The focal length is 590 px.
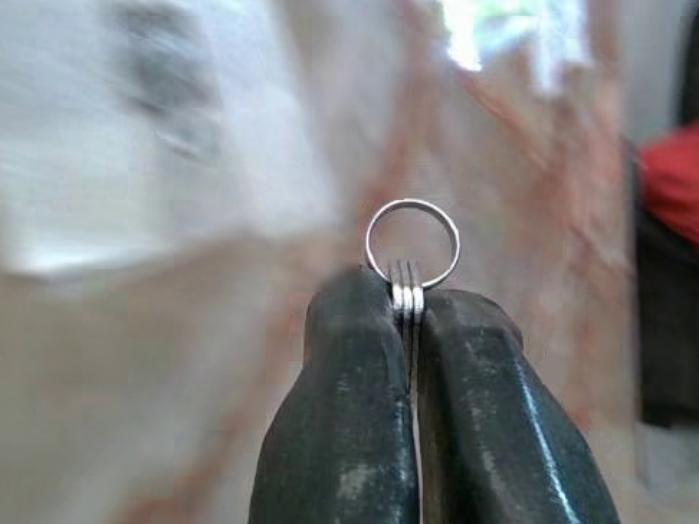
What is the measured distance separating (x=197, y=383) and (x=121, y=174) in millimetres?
58

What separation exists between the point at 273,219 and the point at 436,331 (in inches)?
4.10

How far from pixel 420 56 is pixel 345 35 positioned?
0.158 feet

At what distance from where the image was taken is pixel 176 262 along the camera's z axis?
14.8 cm

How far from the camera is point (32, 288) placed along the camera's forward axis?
12.1 centimetres

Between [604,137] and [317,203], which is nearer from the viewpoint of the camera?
[317,203]

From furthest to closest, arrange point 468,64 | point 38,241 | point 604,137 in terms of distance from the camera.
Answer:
1. point 604,137
2. point 468,64
3. point 38,241

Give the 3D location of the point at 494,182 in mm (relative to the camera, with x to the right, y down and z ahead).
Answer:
(74, -41, 295)

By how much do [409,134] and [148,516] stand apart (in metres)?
0.161

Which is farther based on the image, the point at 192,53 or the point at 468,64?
the point at 468,64

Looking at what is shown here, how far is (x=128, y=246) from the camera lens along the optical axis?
0.137 m

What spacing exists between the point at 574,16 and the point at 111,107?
344mm

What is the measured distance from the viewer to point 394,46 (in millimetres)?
220

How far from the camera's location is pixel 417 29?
0.758ft

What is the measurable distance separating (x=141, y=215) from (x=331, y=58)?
88 mm

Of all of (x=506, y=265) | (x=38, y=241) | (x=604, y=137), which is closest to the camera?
(x=38, y=241)

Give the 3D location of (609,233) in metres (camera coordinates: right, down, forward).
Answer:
(0.218, -0.024, 0.482)

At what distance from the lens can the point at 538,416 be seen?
0.199ft

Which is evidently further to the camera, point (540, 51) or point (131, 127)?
point (540, 51)

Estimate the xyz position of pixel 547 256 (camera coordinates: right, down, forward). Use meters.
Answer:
(0.126, -0.003, 0.368)

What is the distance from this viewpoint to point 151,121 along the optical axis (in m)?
0.140

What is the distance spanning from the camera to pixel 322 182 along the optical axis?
7.53 inches

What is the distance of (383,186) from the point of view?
0.220 m
